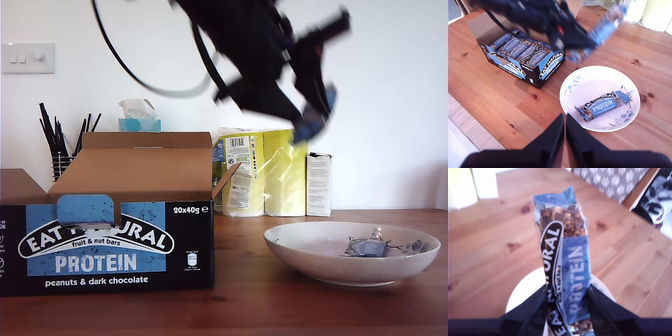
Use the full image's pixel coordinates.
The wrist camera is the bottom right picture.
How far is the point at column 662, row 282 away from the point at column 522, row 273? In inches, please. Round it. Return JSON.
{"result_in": 13}
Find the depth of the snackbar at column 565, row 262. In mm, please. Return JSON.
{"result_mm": 116}
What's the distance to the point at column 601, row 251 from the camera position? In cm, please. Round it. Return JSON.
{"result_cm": 41}
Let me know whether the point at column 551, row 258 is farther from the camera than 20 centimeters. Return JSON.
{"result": false}
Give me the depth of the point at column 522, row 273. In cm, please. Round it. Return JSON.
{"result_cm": 33}
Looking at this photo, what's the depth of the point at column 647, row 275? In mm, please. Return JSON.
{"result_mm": 388}
